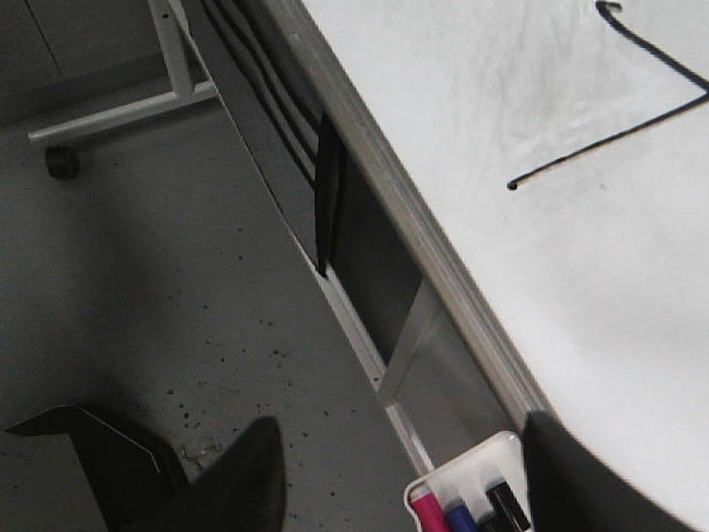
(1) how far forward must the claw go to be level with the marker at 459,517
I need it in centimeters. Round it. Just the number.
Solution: 21
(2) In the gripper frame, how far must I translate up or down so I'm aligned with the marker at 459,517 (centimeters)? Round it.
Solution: 20 down
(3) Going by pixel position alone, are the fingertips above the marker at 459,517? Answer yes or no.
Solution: Yes
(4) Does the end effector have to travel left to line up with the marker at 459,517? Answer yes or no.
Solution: No
